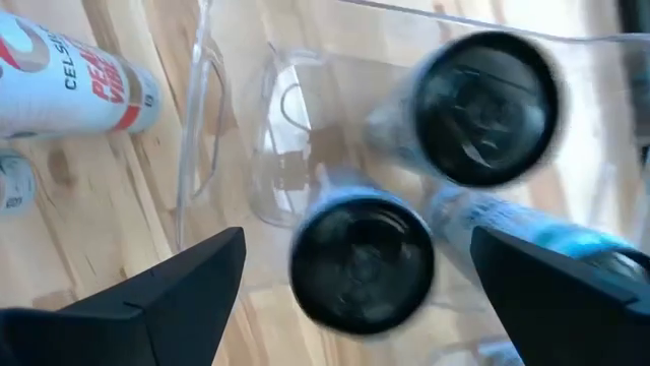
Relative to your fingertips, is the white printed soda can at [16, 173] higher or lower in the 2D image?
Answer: higher
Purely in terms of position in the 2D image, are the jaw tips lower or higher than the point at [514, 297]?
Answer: higher
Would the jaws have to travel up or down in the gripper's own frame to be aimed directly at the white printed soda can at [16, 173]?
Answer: down
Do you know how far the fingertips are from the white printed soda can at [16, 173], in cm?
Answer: ~29.5 cm
